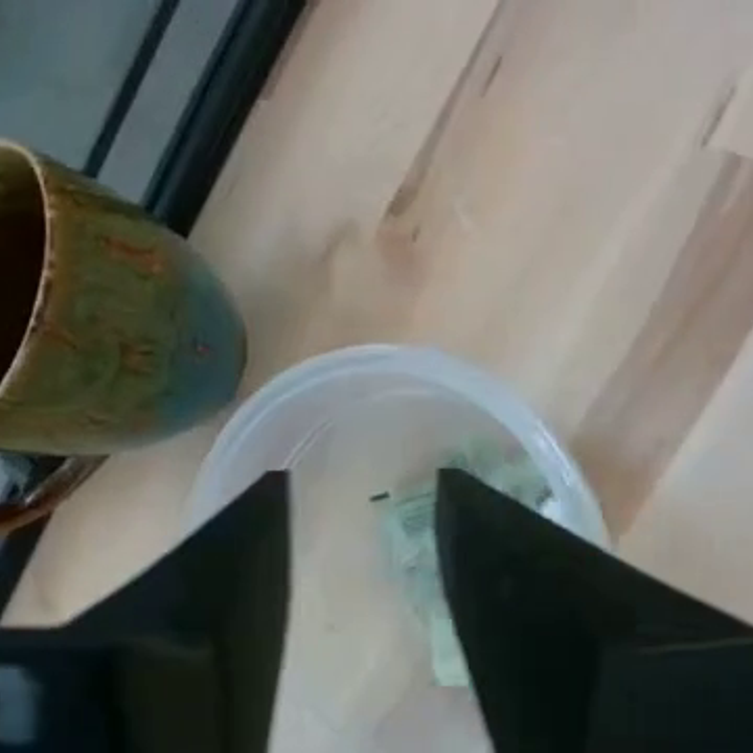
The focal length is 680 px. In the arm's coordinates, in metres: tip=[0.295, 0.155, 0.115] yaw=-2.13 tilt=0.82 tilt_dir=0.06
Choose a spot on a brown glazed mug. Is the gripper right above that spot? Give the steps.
Brown glazed mug: pixel (61, 333)
Spot straight below the gripper: (554, 541)
Error right in the picture ≈ -0.105 m
Error up in the picture ≈ 0.057 m
Picture right, in the arm's axes = (cos(yaw), sin(yaw)) = (cos(-2.13), sin(-2.13)) = (-0.531, -0.848)
Picture up, in the arm's axes = (-sin(yaw), cos(yaw)) = (0.848, -0.531)
Move = error right · picture right + error up · picture up = -0.105 · (-0.531, -0.848) + 0.057 · (0.848, -0.531) = (0.104, 0.059) m
Target = tip + move = (0.295, 0.155) + (0.104, 0.059) = (0.399, 0.214) m
Length of the move = √(0.104² + 0.059²) = 0.120 m
Lined up (within 0.02 m)? 0.120 ≥ 0.02, so no
